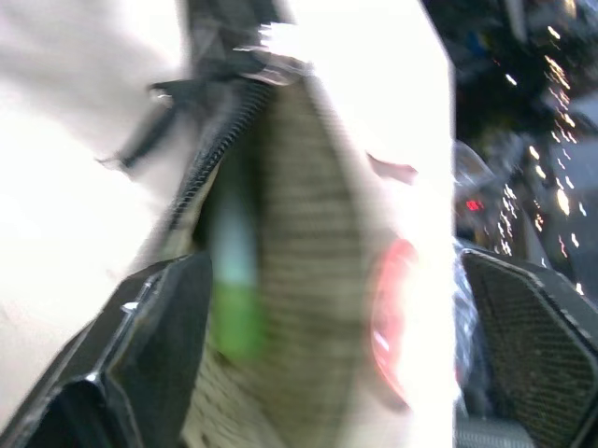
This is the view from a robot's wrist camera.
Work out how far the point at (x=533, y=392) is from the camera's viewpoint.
Somewhere near 2.8 inches.
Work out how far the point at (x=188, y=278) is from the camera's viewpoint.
Somewhere near 3.2 inches.
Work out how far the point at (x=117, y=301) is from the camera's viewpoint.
Somewhere near 2.6 inches.
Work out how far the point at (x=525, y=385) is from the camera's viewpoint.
Somewhere near 2.9 inches.
